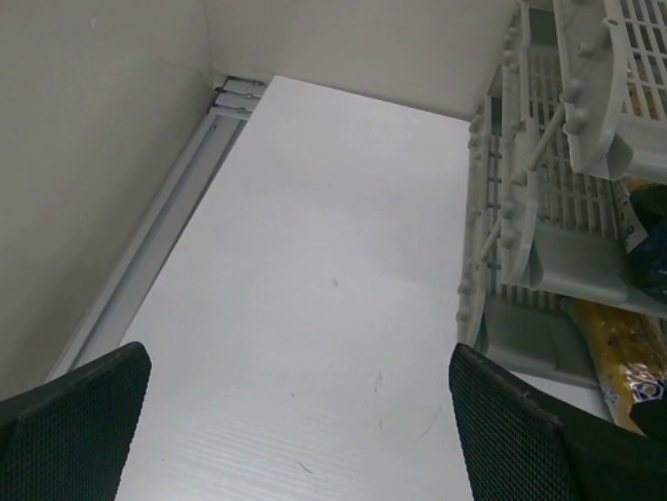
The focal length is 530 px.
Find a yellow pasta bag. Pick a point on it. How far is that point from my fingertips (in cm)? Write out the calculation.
Where the fingertips would meet: at (295, 352), depth ~ 14.9 cm
Yellow pasta bag: at (629, 352), depth ~ 40.7 cm
Forward = object depth - fingertip depth = 40.7 - 14.9 = 25.8 cm
Right of the fingertips ~ 25.1 cm
Down from the fingertips ~ 2.9 cm
Straight-line distance = sqrt(forward**2 + right**2 + down**2) = sqrt(25.8**2 + 25.1**2 + 2.9**2) = 36.1 cm
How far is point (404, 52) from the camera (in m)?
0.59
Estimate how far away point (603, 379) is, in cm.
41.5
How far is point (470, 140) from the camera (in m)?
0.60
